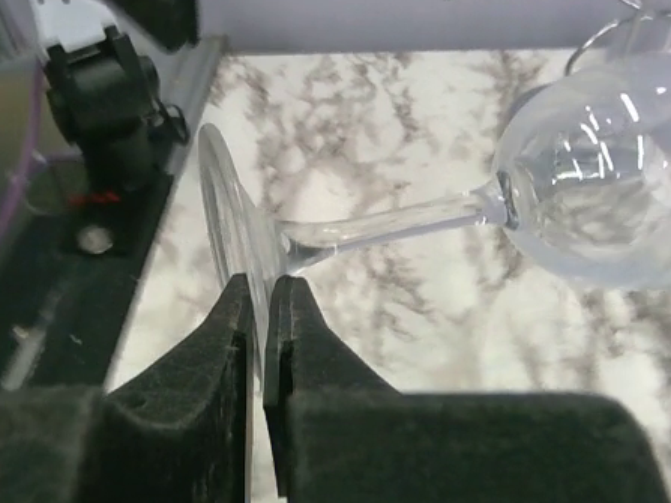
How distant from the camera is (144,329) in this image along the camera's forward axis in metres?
0.444

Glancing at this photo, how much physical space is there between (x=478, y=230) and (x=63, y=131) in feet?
1.165

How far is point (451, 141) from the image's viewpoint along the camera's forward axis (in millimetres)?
587

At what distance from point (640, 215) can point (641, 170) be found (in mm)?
11

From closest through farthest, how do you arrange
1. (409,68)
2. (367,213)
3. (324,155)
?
(367,213) < (324,155) < (409,68)

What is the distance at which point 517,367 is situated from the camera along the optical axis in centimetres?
41.7

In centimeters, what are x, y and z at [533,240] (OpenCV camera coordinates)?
(5.4, -0.3, 16.4)

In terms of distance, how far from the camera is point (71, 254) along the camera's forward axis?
19.45 inches

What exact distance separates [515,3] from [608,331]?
1.468 feet

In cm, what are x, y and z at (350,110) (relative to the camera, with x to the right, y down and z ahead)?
(1.6, -15.2, 63.0)

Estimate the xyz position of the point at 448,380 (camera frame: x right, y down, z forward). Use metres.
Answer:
(0.075, 0.086, 0.411)

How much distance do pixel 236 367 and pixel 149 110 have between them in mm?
440

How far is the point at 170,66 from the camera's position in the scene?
70.6cm

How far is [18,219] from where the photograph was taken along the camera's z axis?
525 millimetres

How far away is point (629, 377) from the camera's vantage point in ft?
1.344

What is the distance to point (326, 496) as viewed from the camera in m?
0.032

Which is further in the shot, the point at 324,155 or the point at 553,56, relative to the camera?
the point at 553,56

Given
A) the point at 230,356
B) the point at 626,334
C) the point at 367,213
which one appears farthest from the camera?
the point at 367,213

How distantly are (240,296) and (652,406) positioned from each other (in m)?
0.363

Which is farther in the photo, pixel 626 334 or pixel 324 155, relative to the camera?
pixel 324 155

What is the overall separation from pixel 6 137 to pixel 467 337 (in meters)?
0.519

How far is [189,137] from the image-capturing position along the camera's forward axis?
0.605m

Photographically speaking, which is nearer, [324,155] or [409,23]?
[324,155]
